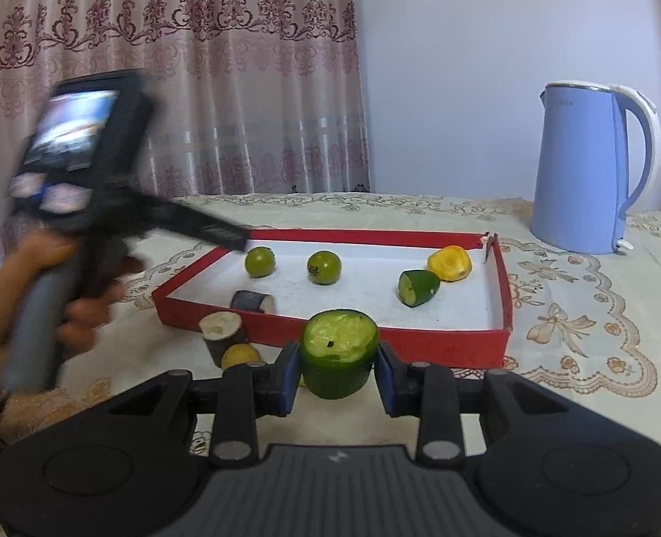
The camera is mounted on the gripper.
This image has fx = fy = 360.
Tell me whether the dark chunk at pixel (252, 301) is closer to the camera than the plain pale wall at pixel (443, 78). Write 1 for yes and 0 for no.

1

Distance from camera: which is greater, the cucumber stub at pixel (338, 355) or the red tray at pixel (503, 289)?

the red tray

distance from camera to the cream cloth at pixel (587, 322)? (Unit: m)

0.257 m

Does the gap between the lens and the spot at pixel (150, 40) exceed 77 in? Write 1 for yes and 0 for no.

0

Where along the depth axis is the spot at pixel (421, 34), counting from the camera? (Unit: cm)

109.6 cm

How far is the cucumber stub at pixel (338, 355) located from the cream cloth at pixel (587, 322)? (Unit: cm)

26.3 cm

